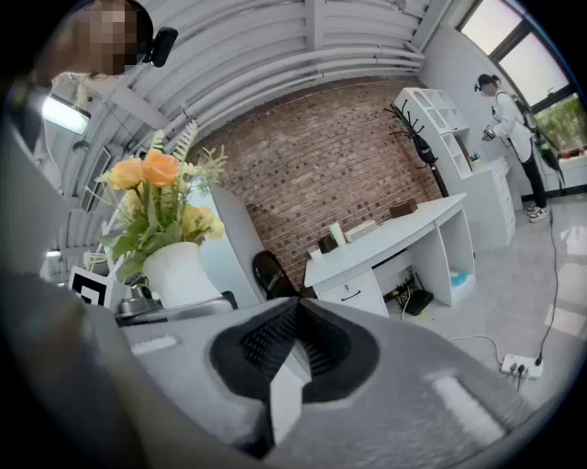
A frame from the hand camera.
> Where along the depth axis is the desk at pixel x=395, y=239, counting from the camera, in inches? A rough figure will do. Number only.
26
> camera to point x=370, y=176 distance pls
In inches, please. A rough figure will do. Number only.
49
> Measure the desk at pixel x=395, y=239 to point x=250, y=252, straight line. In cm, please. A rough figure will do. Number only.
89
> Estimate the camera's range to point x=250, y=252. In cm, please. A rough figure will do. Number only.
90
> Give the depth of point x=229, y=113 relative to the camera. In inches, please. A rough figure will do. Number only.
50
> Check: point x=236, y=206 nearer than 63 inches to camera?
yep
